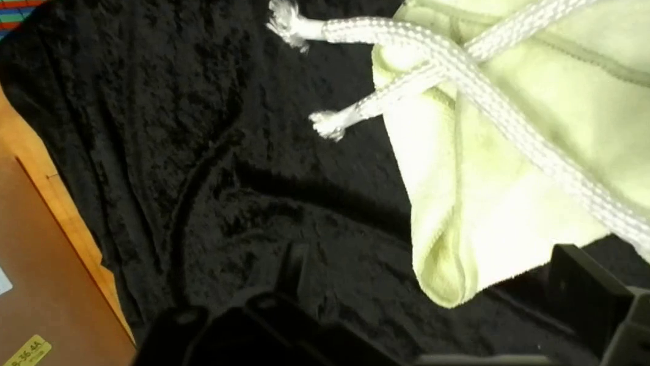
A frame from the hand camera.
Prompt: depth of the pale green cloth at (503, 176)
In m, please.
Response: 0.223

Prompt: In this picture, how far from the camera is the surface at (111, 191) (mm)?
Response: 495

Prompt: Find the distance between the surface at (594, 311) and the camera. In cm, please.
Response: 12.6

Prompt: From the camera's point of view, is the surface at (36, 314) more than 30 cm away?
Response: yes

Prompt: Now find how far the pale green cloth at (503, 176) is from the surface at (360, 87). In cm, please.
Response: 10.7

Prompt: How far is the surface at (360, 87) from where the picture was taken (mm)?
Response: 284

